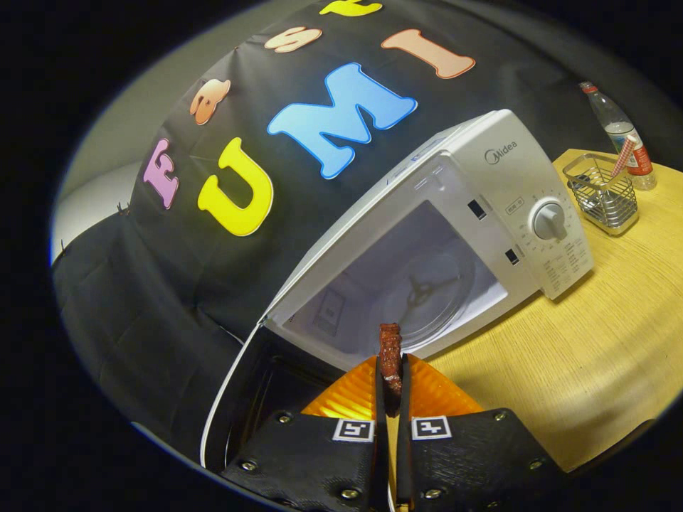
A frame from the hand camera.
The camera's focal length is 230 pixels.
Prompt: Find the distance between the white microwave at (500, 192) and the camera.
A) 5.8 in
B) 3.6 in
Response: A

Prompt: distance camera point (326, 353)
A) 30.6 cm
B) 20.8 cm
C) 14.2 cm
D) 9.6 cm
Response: A

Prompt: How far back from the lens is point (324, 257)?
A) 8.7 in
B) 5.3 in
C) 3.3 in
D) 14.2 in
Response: A

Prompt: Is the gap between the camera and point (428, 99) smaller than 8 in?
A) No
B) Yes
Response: A

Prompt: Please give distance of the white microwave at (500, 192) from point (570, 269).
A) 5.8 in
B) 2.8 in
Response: A

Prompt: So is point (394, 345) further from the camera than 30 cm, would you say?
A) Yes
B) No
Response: B

